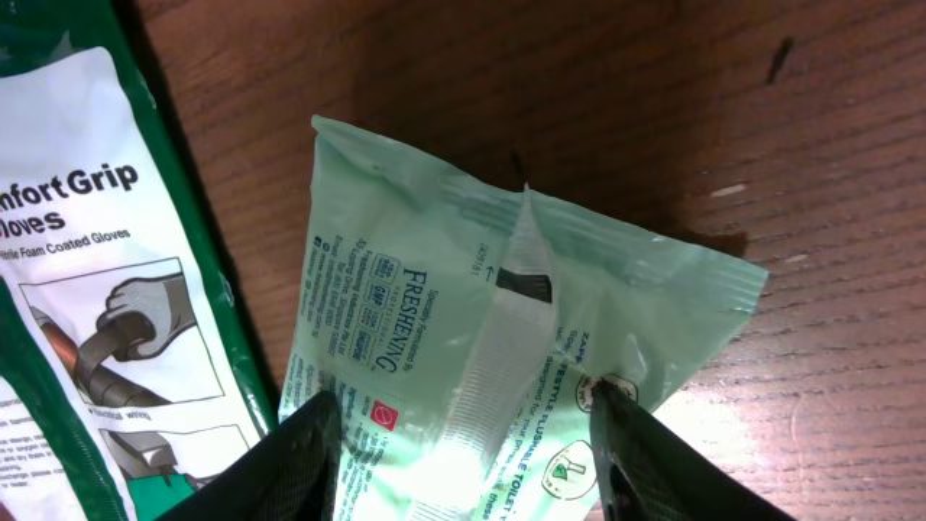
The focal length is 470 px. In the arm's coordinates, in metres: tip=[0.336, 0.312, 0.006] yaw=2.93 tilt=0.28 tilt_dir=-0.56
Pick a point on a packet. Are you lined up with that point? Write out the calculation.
Packet: pixel (654, 295)
Going straight down, the gripper lands at: (457, 430)
Gap right in the picture ≈ 0.034 m
Gap up in the picture ≈ 0.030 m
Picture right, in the arm's axes = (cos(yaw), sin(yaw)) = (cos(2.93), sin(2.93)) = (-0.978, 0.210)
Picture up, in the arm's axes = (-sin(yaw), cos(yaw)) = (-0.210, -0.978)
Move = gap right × picture right + gap up × picture up = 0.034 × (-0.978, 0.210) + 0.030 × (-0.210, -0.978) = (-0.040, -0.022) m
New position = tip + move = (0.336, 0.312) + (-0.040, -0.022) = (0.296, 0.290) m
Length of the move = √((-0.040)² + (-0.022)²) = 0.046 m
Lined up (within 0.02 m)? 0.046 ≥ 0.02, so no
